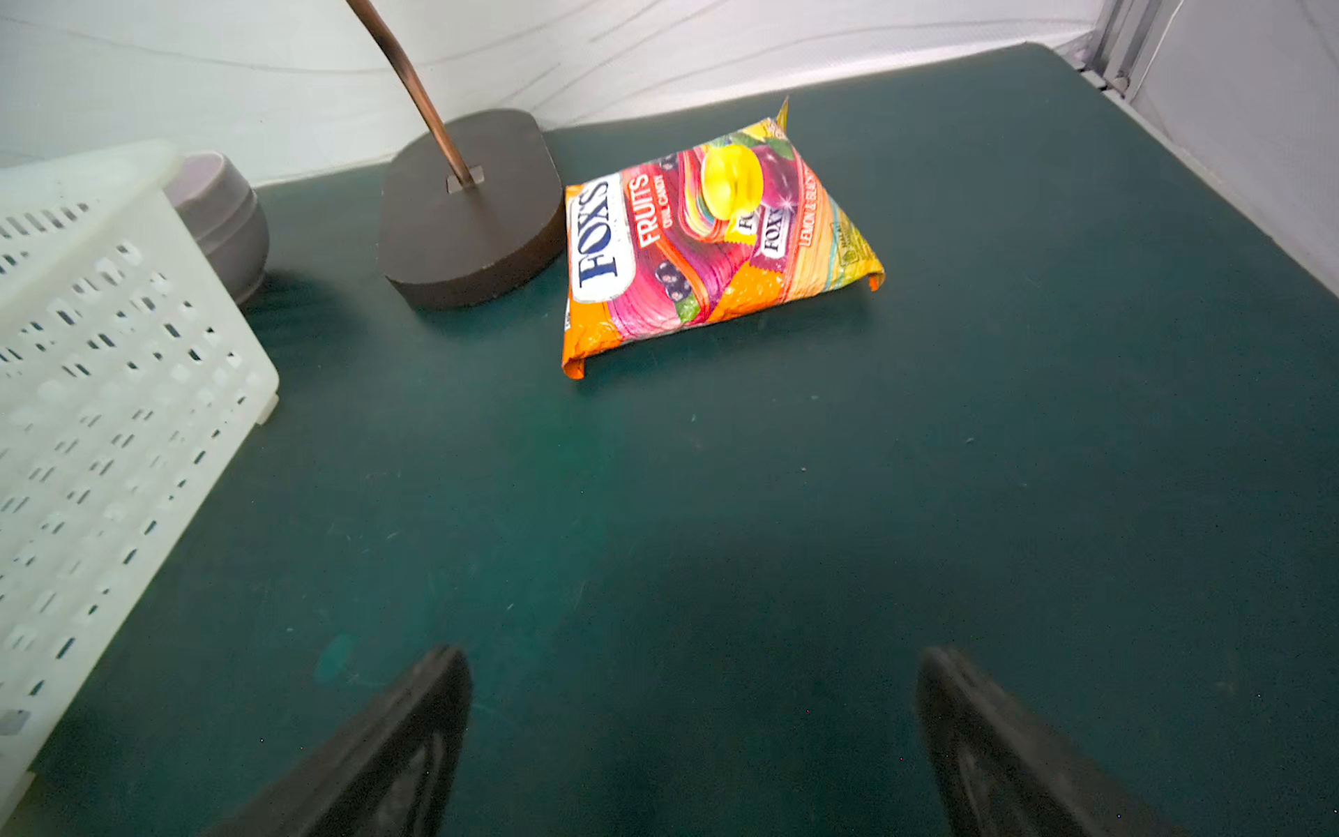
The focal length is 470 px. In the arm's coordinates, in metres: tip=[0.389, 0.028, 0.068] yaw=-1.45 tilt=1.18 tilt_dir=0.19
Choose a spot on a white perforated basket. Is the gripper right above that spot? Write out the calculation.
White perforated basket: pixel (137, 370)
Going straight down, the gripper lands at: (714, 730)
Gap right in the picture ≈ -0.222 m
Gap up in the picture ≈ 0.107 m
Picture right, in the arm's axes = (cos(yaw), sin(yaw)) = (cos(-1.45), sin(-1.45)) = (0.121, -0.993)
Picture up, in the arm's axes = (-sin(yaw), cos(yaw)) = (0.993, 0.121)
Move = gap right × picture right + gap up × picture up = -0.222 × (0.121, -0.993) + 0.107 × (0.993, 0.121) = (0.079, 0.233) m
New position = tip + move = (0.389, 0.028) + (0.079, 0.233) = (0.468, 0.261) m
Length of the move = √(0.079² + 0.233²) = 0.246 m
Lined up (within 0.02 m)? 0.246 ≥ 0.02, so no
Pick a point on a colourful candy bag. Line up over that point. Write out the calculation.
Colourful candy bag: pixel (713, 234)
Going straight down, the gripper lands at: (714, 730)
Gap right in the picture ≈ 0.010 m
Gap up in the picture ≈ 0.188 m
Picture right, in the arm's axes = (cos(yaw), sin(yaw)) = (cos(-1.45), sin(-1.45)) = (0.121, -0.993)
Picture up, in the arm's axes = (-sin(yaw), cos(yaw)) = (0.993, 0.121)
Move = gap right × picture right + gap up × picture up = 0.010 × (0.121, -0.993) + 0.188 × (0.993, 0.121) = (0.188, 0.013) m
New position = tip + move = (0.389, 0.028) + (0.188, 0.013) = (0.577, 0.041) m
Length of the move = √(0.188² + 0.013²) = 0.188 m
Already lined up (within 0.02 m)? 0.188 ≥ 0.02, so no
